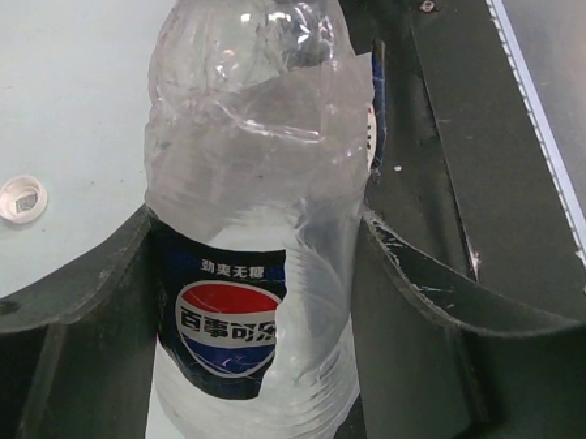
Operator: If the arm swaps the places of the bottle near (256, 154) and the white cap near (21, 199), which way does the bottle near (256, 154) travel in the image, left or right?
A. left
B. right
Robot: A
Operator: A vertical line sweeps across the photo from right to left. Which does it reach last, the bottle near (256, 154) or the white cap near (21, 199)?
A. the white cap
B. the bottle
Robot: A
